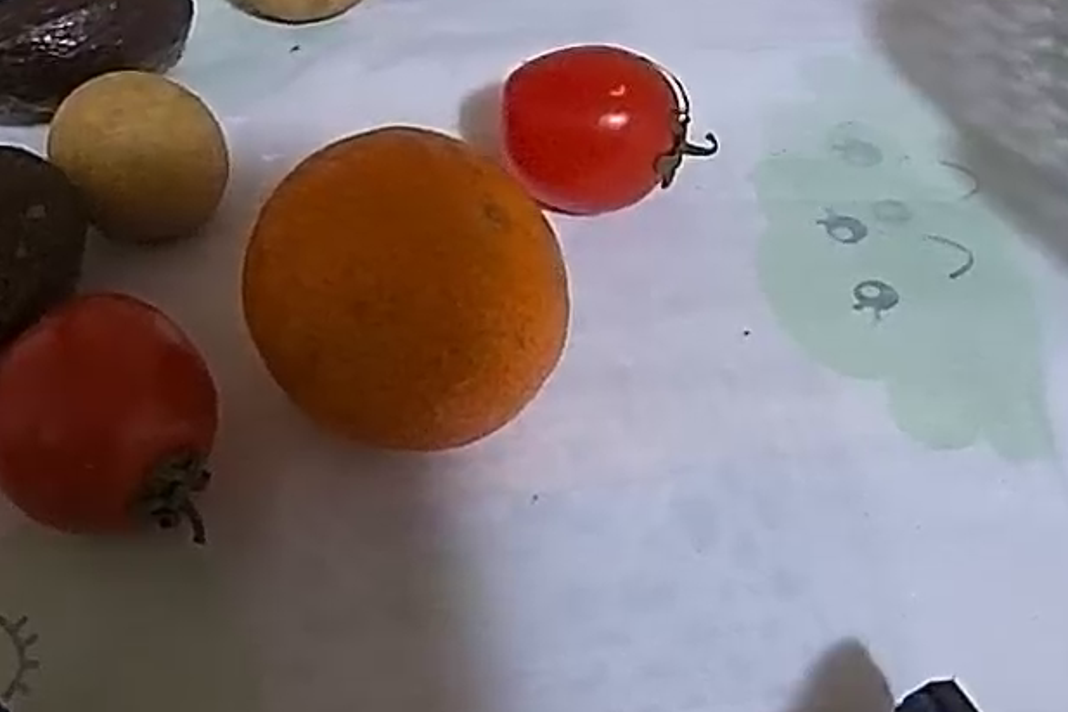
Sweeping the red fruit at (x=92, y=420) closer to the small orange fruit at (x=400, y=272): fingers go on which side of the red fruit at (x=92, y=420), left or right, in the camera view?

left

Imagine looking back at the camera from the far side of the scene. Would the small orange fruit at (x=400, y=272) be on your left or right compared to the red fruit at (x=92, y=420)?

left

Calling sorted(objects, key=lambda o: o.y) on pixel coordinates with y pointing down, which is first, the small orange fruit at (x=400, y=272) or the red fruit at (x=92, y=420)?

the small orange fruit

